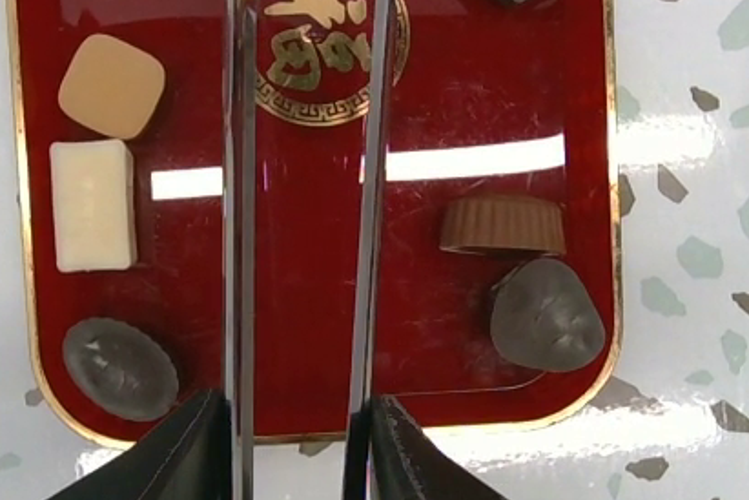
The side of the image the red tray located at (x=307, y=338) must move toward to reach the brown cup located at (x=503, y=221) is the right.
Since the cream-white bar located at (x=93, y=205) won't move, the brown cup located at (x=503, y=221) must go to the left in the image to meet it.
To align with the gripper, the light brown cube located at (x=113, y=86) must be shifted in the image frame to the right.
